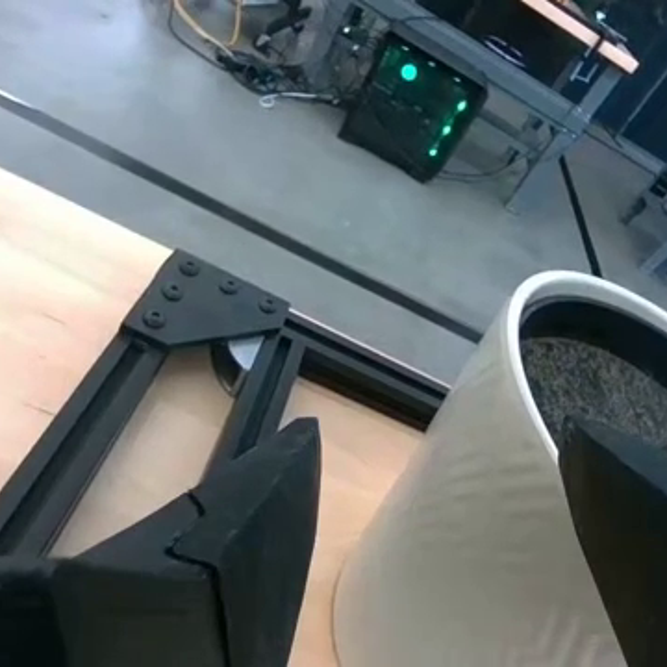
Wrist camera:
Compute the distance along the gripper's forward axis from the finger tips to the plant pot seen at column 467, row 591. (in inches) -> Roughly 0.9 inches.
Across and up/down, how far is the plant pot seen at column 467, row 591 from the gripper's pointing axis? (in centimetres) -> The gripper should go 1.0 centimetres right and 5.4 centimetres down.
